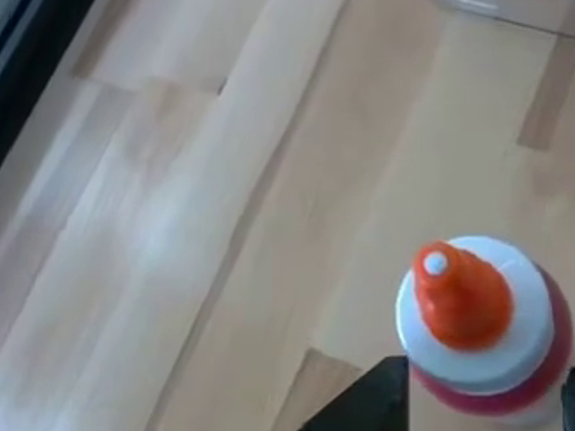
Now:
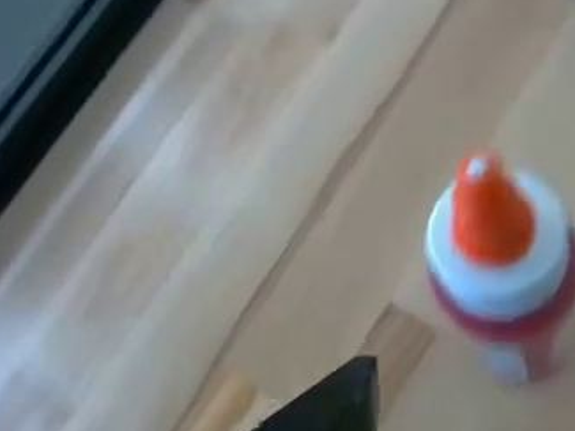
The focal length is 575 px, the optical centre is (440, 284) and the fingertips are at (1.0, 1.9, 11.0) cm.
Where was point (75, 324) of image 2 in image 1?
[7, 409]
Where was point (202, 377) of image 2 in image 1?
out of view
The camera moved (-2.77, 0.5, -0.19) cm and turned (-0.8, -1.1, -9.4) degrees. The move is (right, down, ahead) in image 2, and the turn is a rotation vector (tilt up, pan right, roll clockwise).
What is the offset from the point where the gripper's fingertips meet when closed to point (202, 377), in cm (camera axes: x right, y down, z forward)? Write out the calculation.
In image 1: out of view, so can't triangulate
Estimated depth ≈ 21.9 cm
Right of the camera = (x - centre x) × depth / focal length = (202 - 440) × 21.9 / 575 = -9.1 cm
Down from the camera = (y - centre y) × depth / focal length = (377 - 284) × 21.9 / 575 = 3.5 cm
From the fingertips = (right, down, depth) - fingertips = (-9.1, 3.5, 21.9) - (1.0, 1.9, 11.0) = (-10.1, 1.6, 10.9) cm
If I closed now, would that point be between the fingertips? no
